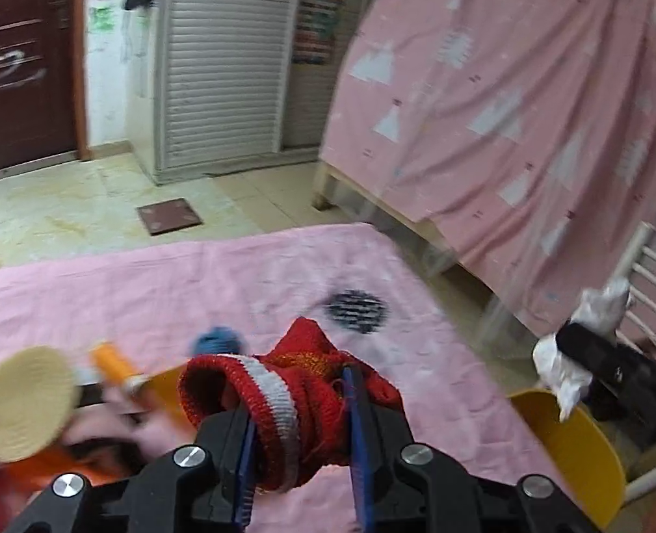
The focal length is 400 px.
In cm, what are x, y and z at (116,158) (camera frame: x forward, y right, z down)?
(222.1, -133.6, -70.5)

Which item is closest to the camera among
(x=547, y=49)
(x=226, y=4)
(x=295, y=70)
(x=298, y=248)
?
(x=298, y=248)

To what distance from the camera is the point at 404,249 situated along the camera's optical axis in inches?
67.98

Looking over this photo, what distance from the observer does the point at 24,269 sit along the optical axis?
294 millimetres

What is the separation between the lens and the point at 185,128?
6.324 feet

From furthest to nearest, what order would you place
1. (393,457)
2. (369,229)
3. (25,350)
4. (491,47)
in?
1. (491,47)
2. (369,229)
3. (25,350)
4. (393,457)

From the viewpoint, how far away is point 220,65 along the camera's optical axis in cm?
182.7

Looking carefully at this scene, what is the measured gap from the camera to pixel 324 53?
2198 mm

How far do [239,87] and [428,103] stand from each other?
107.0 centimetres

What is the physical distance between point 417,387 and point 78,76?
2.493 m

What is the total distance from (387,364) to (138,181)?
213.0cm

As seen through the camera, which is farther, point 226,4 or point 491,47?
point 226,4

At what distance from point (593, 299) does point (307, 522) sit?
0.617ft

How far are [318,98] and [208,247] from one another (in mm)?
2262

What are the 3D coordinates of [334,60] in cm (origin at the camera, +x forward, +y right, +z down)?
(227.6, 5.6, -129.3)

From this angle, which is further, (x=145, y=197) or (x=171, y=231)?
(x=145, y=197)

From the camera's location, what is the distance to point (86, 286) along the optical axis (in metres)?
0.296

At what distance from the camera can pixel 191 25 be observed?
1.596 meters

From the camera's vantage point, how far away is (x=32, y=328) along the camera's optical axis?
248mm

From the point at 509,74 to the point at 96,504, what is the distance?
1.529 metres

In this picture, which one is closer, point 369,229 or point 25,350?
point 25,350

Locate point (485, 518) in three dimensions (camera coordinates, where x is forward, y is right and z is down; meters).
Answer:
(0.061, 0.031, 0.047)

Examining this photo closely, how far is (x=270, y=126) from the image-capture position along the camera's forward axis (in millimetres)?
2244
